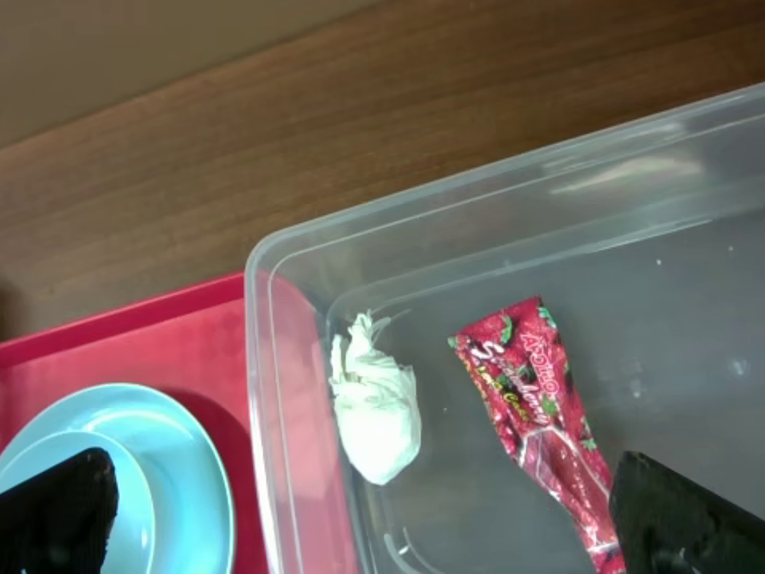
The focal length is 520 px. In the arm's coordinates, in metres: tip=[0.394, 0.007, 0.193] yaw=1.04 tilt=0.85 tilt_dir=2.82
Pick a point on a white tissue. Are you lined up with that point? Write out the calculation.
White tissue: pixel (380, 416)
Spot straight below the gripper: (449, 493)
Offset right in the picture: about -0.030 m
Offset up in the picture: about 0.036 m
Picture right, in the arm's axes = (cos(yaw), sin(yaw)) = (cos(1.04), sin(1.04)) = (0.506, 0.862)
Picture up, in the arm's axes = (-sin(yaw), cos(yaw)) = (-0.862, 0.506)
Move = offset right * picture right + offset up * picture up = -0.030 * (0.506, 0.862) + 0.036 * (-0.862, 0.506) = (-0.046, -0.008) m
Target = tip + move = (0.394, 0.007) + (-0.046, -0.008) = (0.348, -0.001) m
Length of the move = sqrt((-0.046)^2 + (-0.008)^2) = 0.047 m
Lined up (within 0.02 m)? 0.047 >= 0.02, so no
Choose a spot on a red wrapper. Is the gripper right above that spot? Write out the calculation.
Red wrapper: pixel (544, 423)
Spot straight below the gripper: (449, 493)
Offset right in the picture: about 0.052 m
Offset up in the picture: about 0.033 m
Picture right, in the arm's axes = (cos(yaw), sin(yaw)) = (cos(1.04), sin(1.04)) = (0.506, 0.862)
Picture up, in the arm's axes = (-sin(yaw), cos(yaw)) = (-0.862, 0.506)
Move = offset right * picture right + offset up * picture up = 0.052 * (0.506, 0.862) + 0.033 * (-0.862, 0.506) = (-0.002, 0.062) m
Target = tip + move = (0.394, 0.007) + (-0.002, 0.062) = (0.392, 0.069) m
Length of the move = sqrt((-0.002)^2 + 0.062^2) = 0.062 m
Lined up (within 0.02 m)? 0.062 >= 0.02, so no
